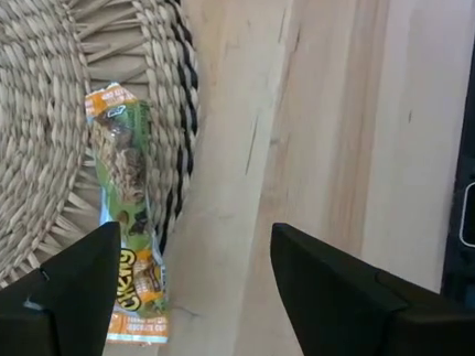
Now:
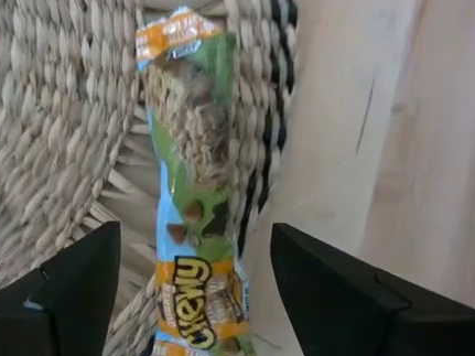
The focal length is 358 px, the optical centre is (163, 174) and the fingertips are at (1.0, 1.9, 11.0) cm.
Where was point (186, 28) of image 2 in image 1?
[117, 96]
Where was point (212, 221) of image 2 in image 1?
[135, 224]
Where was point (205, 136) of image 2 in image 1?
[128, 169]
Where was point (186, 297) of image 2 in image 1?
[120, 275]
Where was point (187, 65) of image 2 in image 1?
[116, 122]
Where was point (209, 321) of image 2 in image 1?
[137, 291]
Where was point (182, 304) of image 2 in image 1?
[118, 280]
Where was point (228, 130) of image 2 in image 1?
[146, 164]
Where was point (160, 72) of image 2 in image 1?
[99, 126]
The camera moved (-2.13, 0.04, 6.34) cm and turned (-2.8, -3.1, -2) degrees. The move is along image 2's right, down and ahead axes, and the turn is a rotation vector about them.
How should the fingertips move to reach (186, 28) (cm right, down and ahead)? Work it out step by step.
Match in image 1: (117, 96)
Lens distortion: small
With the camera's turn undone = (117, 96) rotated by (2.8, 3.1, 2) degrees = (139, 77)
Disparity in y = 77 - 28 = 49 px
Pixels from centre = 77 - 174 = -97 px
Depth = (focal length · move down - pixels from centre · move ahead) / disparity = (358 · 0.04 - (-97) · 6.34) / 49 = (14.32 - (-614.98)) / 49 = 629.3 / 49 = 12.8 cm
Right of the camera = (x - centre x) · depth / focal length = (186 - 163) · 12.8 / 358 = 0.8 cm
Down from the camera = (y - centre y) · depth / focal length = (28 - 174) · 12.8 / 358 = -5.2 cm
From the fingertips = (right, down, depth) - fingertips = (0.8, -5.2, 12.8) - (1.0, 1.9, 11.0) = (-0.2, -7.1, 1.8) cm
Would closing now pinch that exact spot? no
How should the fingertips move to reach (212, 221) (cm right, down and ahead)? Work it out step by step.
Match in image 1: (135, 224)
Lens distortion: small
With the camera's turn undone = (135, 224) rotated by (2.8, 3.1, 2) degrees = (153, 205)
Disparity in x = 153 - 212 = -59 px
Pixels from centre = 153 - 163 = -10 px
Depth = (focal length · move right - pixels from centre · move ahead) / disparity = (358 · (-2.13) - (-10) · 6.34) / (-59) = (-762.54 - (-63.4)) / (-59) = -699.14 / (-59) = 11.8 cm
Right of the camera = (x - centre x) · depth / focal length = (212 - 163) · 11.8 / 358 = 1.6 cm
Down from the camera = (y - centre y) · depth / focal length = (221 - 174) · 11.8 / 358 = 1.5 cm
From the fingertips = (right, down, depth) - fingertips = (1.6, 1.5, 11.8) - (1.0, 1.9, 11.0) = (0.6, -0.4, 0.8) cm
Would closing now pinch that exact spot? maybe
